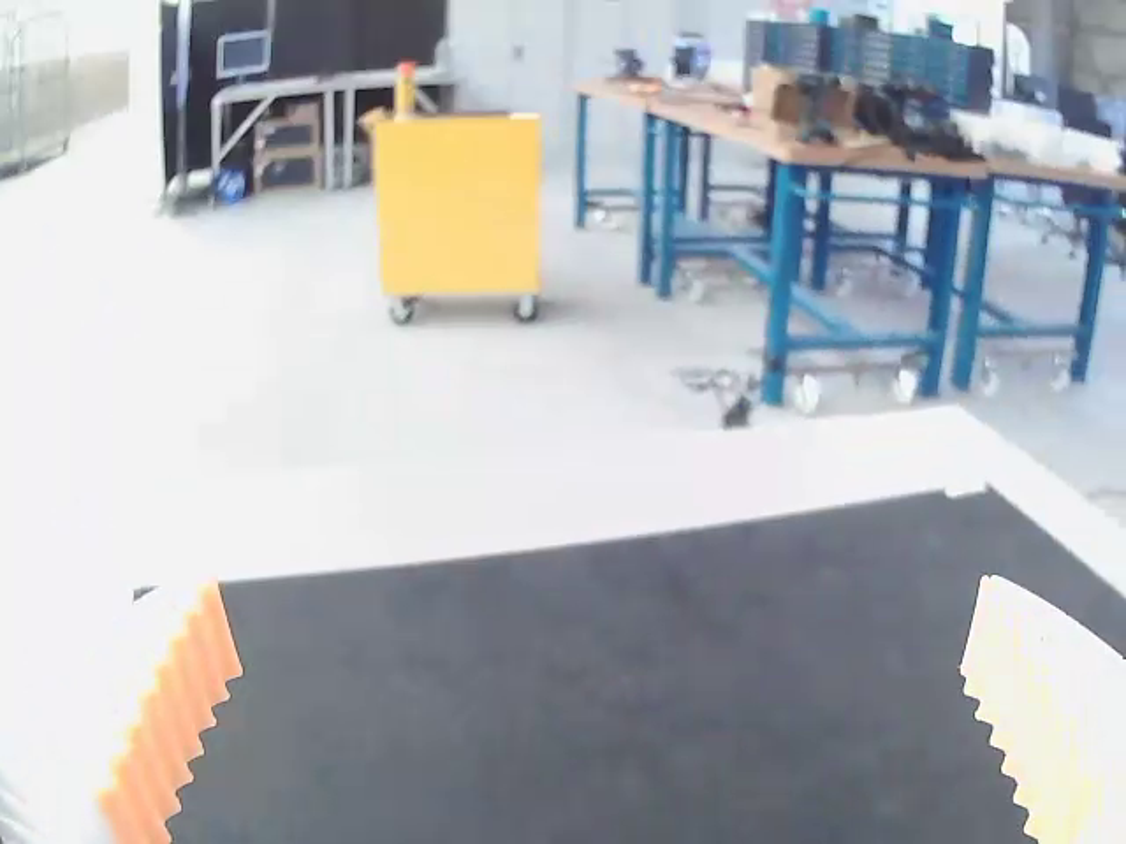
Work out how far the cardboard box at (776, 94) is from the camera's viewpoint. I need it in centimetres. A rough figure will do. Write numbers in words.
Two hundred ninety-one centimetres.
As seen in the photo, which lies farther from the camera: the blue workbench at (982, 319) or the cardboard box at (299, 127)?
The cardboard box.
